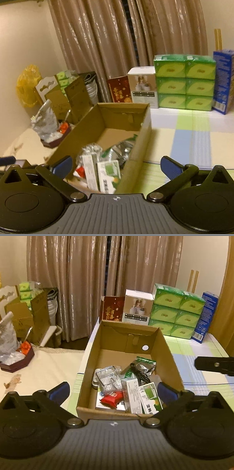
<question>camera to the white product box at (138, 307) distance pls
In cm, please. A rough figure will do.</question>
<answer>60 centimeters.</answer>
<question>Would you say the blue carton at (205, 317) lies more than 30 centimeters from where the camera is?</question>
<answer>Yes.</answer>
<question>Is the dark tray at (15, 362) set back farther from the camera than the white medicine box at (132, 394)?</question>
<answer>Yes.</answer>
<question>Between the white product box at (138, 307) and the red packet at (112, 398), what's the distance, in cm? A rough figure will do.</question>
<answer>45 centimeters.</answer>
<question>In this photo, does the red box at (113, 309) lie less than 45 centimeters from the point the shot was taken from?</question>
<answer>No.</answer>
<question>So how far away from us is the silver zip bag at (145, 364) in this picture, in cm? A rough figure will do.</question>
<answer>45 centimeters.</answer>
